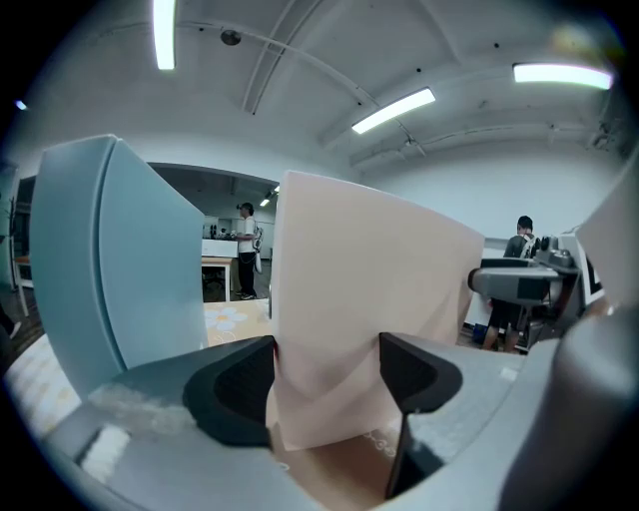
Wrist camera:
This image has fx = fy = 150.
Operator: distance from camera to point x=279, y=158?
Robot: approximately 92.9 in
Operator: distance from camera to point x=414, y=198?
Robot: approximately 97.6 in
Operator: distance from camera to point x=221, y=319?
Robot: approximately 17.6 in
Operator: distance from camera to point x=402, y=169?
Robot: approximately 102.5 in
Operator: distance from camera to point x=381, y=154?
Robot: approximately 100.7 in
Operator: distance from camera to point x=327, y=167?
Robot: approximately 115.9 in
